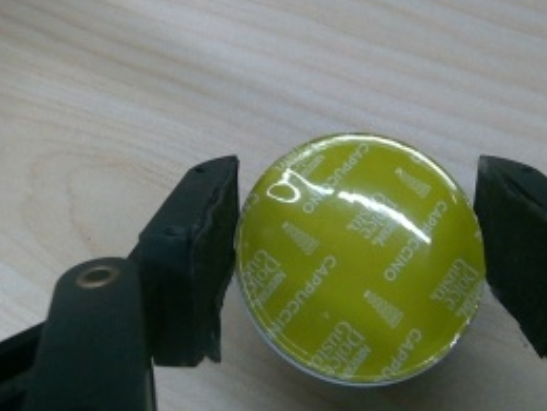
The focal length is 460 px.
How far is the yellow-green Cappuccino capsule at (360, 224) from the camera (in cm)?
8.1
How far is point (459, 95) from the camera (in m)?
0.15
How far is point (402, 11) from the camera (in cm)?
16.6
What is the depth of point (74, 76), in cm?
15.9
